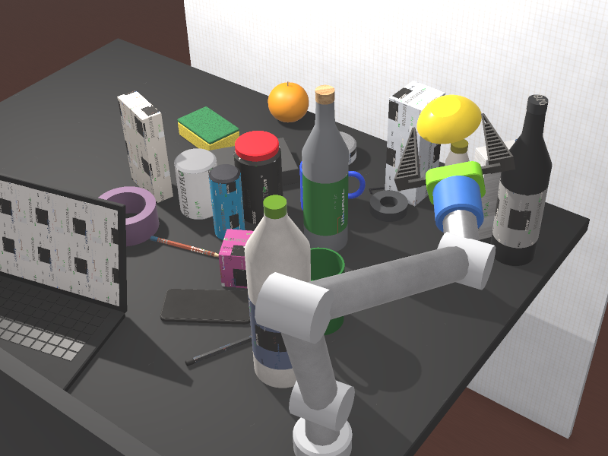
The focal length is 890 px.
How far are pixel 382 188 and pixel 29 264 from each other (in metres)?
0.645

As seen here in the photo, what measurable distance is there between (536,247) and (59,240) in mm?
795

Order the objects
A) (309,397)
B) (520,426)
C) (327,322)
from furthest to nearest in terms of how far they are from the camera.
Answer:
1. (520,426)
2. (309,397)
3. (327,322)

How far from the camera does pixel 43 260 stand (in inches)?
56.66

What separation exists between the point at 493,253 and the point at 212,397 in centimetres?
45.3

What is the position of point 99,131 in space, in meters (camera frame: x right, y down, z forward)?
(-0.420, -0.200, 1.842)

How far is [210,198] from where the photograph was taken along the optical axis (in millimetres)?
1587

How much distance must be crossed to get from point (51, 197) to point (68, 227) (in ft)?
0.172

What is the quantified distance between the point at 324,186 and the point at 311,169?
1.43 inches

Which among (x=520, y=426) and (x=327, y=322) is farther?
(x=520, y=426)

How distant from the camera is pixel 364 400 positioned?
4.227 ft

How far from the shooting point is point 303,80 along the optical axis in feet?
7.216

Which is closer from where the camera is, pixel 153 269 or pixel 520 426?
pixel 153 269

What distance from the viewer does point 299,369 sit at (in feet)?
3.434

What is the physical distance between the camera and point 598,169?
1.819 meters

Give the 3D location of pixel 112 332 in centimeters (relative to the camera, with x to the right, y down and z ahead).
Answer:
(-29.9, 16.3, 139.8)

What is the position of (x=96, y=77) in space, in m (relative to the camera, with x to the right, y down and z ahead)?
(-0.466, -0.339, 2.012)

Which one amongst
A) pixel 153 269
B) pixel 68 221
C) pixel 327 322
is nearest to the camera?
pixel 327 322

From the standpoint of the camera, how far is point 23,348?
1363mm

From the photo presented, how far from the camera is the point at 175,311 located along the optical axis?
1.423 meters

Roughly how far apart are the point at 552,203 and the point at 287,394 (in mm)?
898

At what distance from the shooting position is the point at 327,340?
1380 mm
